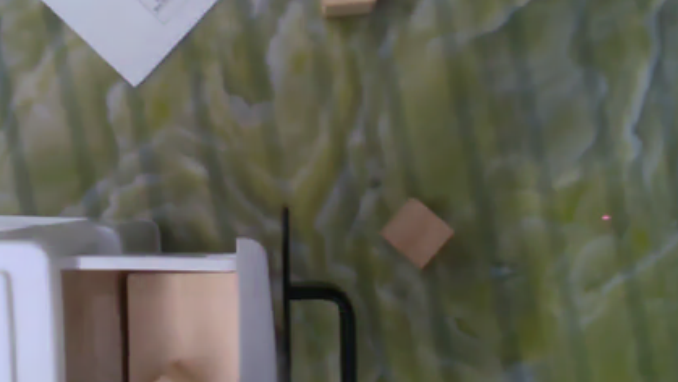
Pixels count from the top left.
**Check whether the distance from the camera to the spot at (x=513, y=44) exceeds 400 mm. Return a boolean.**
True

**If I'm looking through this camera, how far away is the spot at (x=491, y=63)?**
471 mm

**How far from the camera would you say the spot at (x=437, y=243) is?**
450 mm

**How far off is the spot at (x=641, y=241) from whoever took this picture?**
474 mm

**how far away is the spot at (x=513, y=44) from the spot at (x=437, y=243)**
134 mm

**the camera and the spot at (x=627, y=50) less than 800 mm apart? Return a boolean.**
True

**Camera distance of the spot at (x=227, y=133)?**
462 mm

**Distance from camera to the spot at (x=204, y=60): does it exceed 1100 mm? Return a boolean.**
False

